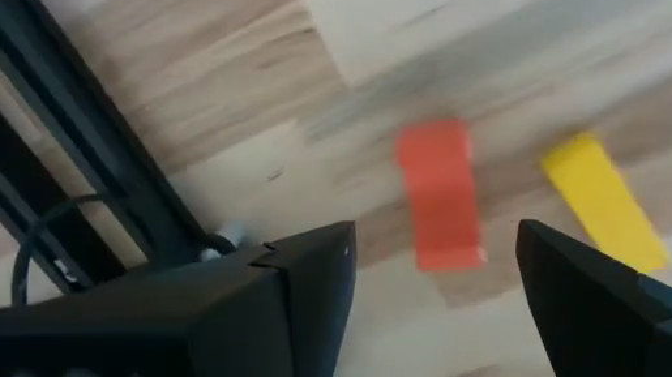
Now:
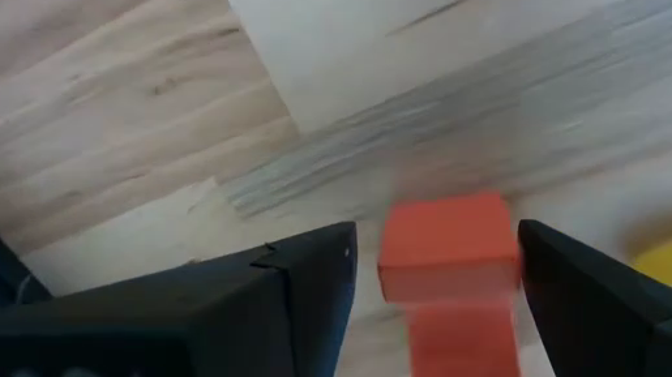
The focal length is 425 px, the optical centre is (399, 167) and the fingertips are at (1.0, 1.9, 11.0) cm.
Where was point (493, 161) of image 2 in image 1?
[457, 100]
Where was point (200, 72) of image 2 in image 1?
[290, 54]
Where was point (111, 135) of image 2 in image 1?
[234, 94]
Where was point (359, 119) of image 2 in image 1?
[381, 79]
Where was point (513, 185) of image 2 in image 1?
[469, 114]
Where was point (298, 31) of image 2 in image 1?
[347, 29]
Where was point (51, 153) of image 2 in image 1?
[196, 106]
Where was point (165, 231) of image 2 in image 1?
[264, 153]
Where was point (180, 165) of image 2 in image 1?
[276, 110]
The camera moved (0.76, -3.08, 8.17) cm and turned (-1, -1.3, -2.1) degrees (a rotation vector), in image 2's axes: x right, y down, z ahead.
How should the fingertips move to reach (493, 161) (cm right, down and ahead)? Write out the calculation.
Same point in image 1: (457, 100)
Lens distortion: small
Corrected for the turn = (457, 100) rotated by (1, 1.3, 2.1) degrees = (470, 94)
Parallax in y = 94 - 161 = -67 px
Pixels from centre = 94 - 167 = -73 px
Depth = (focal length * move down - pixels from centre * move ahead) / parallax = (425 * (-3.08) - (-73) * 8.17) / (-67) = (-1309 - (-596.41)) / (-67) = -712.59 / (-67) = 10.6 cm
Right of the camera = (x - centre x) * depth / focal length = (493 - 399) * 10.6 / 425 = 2.3 cm
Down from the camera = (y - centre y) * depth / focal length = (161 - 167) * 10.6 / 425 = -0.1 cm
From the fingertips = (right, down, depth) - fingertips = (2.3, -0.1, 10.6) - (1.0, 1.9, 11.0) = (1.3, -2.0, -0.4) cm
Is that point where the fingertips would close? no
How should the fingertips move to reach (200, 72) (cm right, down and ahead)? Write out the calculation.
Same point in image 1: (290, 54)
Lens distortion: small
Corrected for the turn = (290, 54) rotated by (1, 1.3, 2.1) degrees = (304, 43)
Parallax in x = 304 - 200 = 104 px
Pixels from centre = 304 - 399 = -95 px
Depth = (focal length * move right - pixels from centre * move ahead) / parallax = (425 * 0.76 - (-95) * 8.17) / 104 = (323 - (-776.15)) / 104 = 1099.15 / 104 = 10.6 cm
Right of the camera = (x - centre x) * depth / focal length = (200 - 399) * 10.6 / 425 = -5.0 cm
Down from the camera = (y - centre y) * depth / focal length = (72 - 167) * 10.6 / 425 = -2.4 cm
From the fingertips = (right, down, depth) - fingertips = (-5.0, -2.4, 10.6) - (1.0, 1.9, 11.0) = (-6.0, -4.3, -0.4) cm
Is that point where the fingertips would close? no
